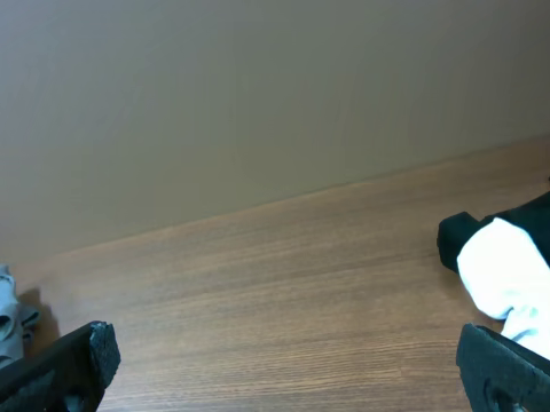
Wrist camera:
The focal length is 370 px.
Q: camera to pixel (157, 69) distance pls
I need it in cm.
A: 56.6 centimetres.
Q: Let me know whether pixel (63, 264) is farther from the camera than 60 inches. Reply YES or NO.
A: NO.
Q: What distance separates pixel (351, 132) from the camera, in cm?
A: 57.4 centimetres.
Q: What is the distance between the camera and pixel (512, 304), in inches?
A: 10.9 inches.
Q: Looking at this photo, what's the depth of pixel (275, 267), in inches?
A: 18.6 inches.
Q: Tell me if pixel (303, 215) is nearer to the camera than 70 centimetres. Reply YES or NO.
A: YES.
